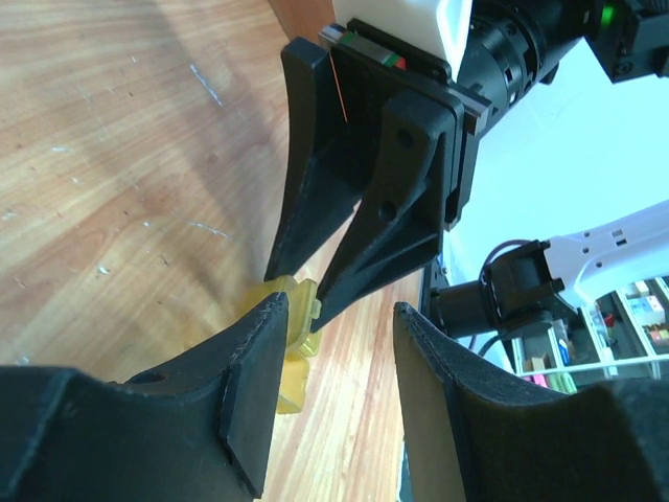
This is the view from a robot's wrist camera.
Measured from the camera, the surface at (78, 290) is 13.7 cm away.
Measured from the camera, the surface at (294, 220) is 19.7 cm away.
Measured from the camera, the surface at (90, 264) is 14.3 cm away.
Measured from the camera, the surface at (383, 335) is 35.5 cm away.
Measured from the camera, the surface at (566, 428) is 3.9 cm away.
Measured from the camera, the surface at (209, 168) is 21.4 cm away.
